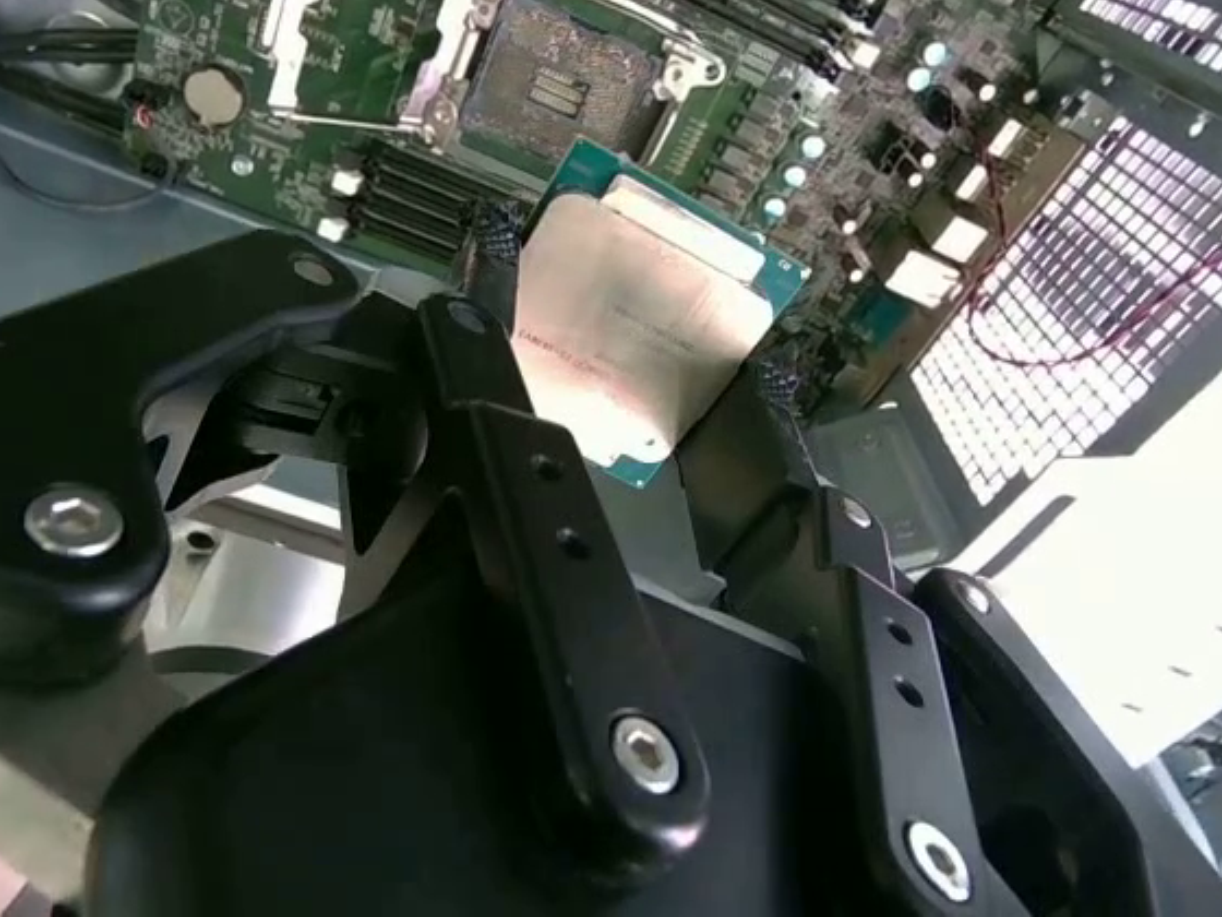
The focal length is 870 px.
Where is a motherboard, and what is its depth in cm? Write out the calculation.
Position in the image: (378, 49)
Opposite edges: (129, 135), (978, 135)
Size in the image = 978 - 129 = 849 px
Physical size ~ 31.2 cm
Distance = focal length * physical size / size in the image = 870 * 31.2 / 849 = 32.0 cm
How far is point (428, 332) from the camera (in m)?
0.105
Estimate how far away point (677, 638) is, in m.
0.084
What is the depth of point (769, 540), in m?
0.125
